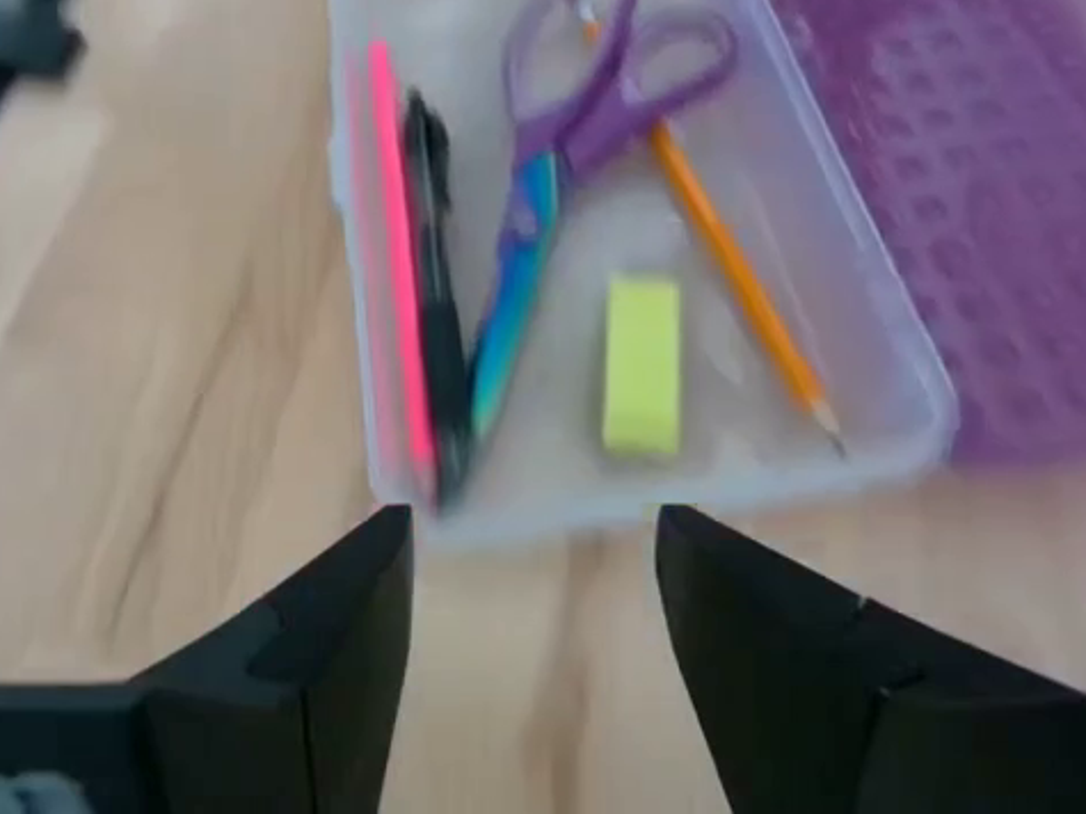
Q: To pick up the small yellow rectangular eraser, how wide is it across? Report lengths in cm.
A: About 1.9 centimetres, judging by the image.
Q: How do the small yellow rectangular eraser and the pink pencil compare, which is closer to the camera?
A: The small yellow rectangular eraser is the nearer one.
Q: What depth does the camera see the purple-handled scissors at? Report lengths in cm.
A: I'd estimate 22.5 centimetres.
Q: Could you tell me how far apart the pink pencil at (380, 67) and the small yellow rectangular eraser at (645, 300) really are? Report lengths in cm.
A: ~12.9 centimetres
